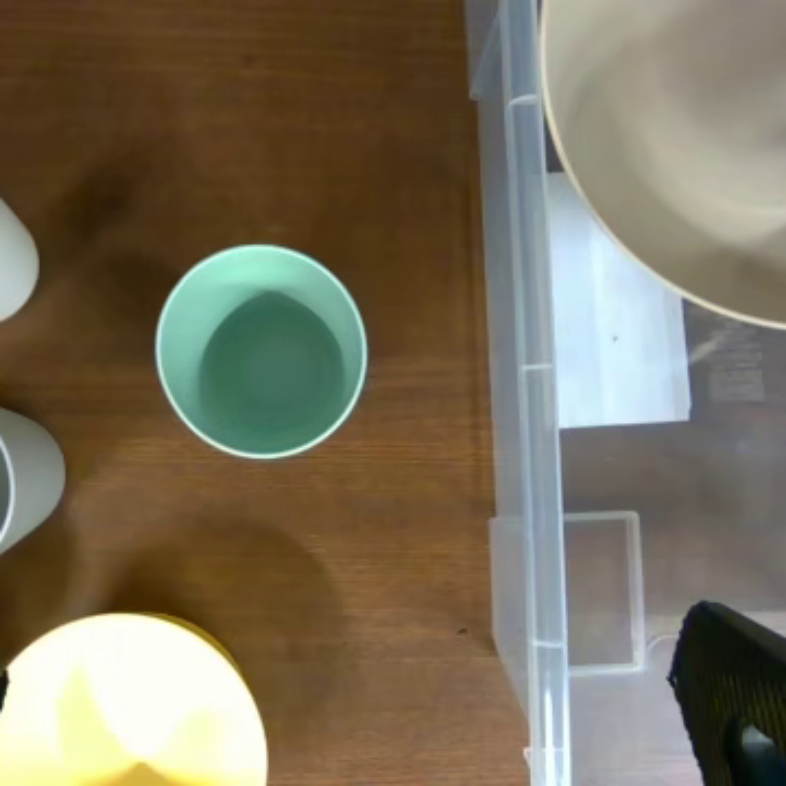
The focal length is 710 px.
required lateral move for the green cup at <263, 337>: left
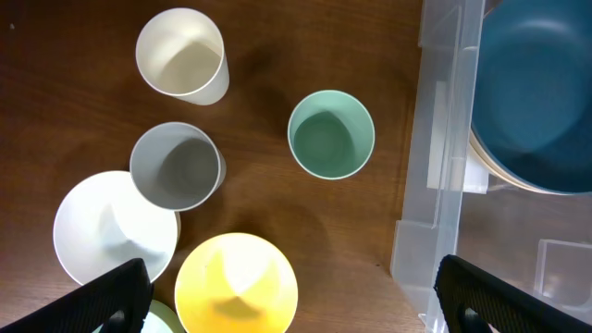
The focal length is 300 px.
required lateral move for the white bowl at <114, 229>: left
